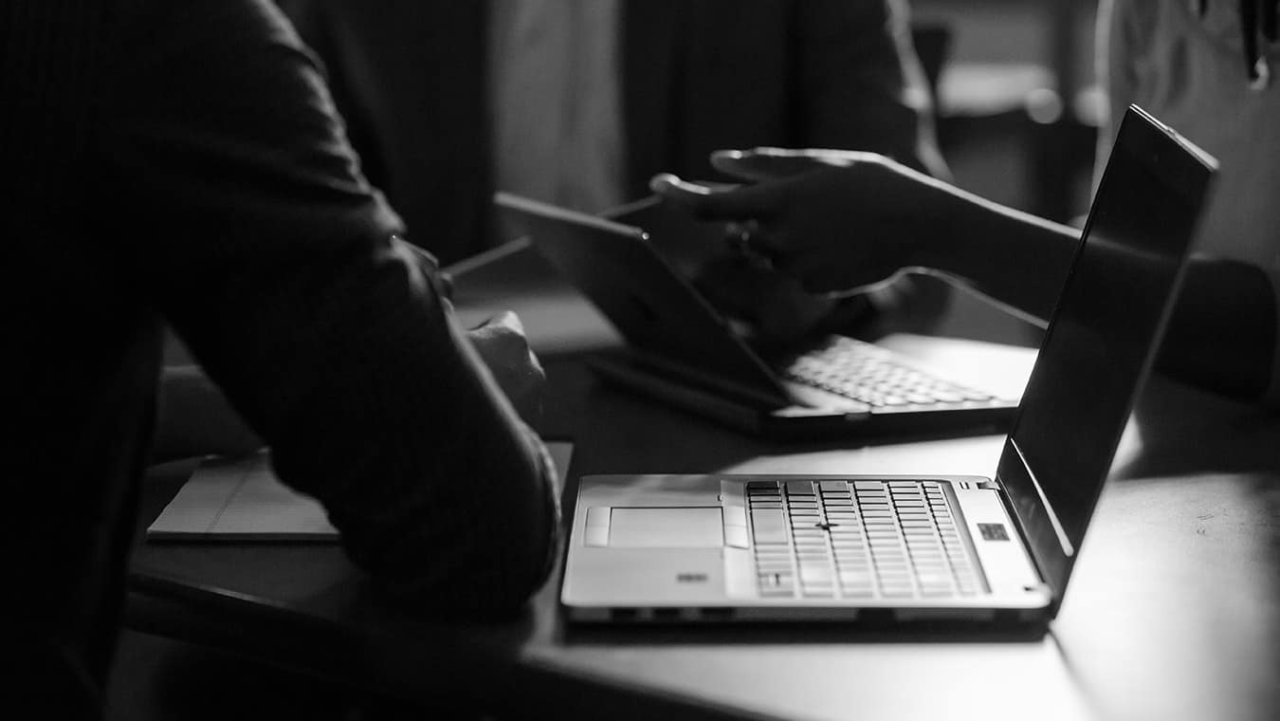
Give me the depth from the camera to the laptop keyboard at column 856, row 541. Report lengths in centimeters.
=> 90.0 cm
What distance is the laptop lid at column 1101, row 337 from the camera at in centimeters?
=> 88.9 cm
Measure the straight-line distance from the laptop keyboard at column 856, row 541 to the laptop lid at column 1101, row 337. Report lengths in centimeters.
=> 14.9 cm
